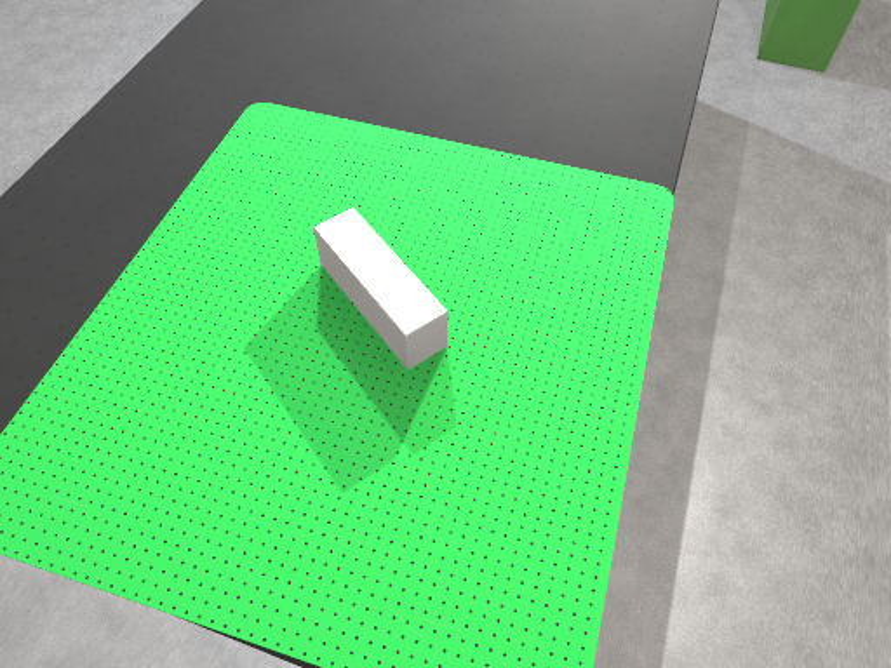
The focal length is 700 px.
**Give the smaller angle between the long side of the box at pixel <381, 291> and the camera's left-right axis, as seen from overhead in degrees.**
54

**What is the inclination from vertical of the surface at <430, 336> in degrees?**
0

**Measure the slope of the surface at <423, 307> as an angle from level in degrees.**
0

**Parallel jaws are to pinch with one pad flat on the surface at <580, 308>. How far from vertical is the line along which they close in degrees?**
0

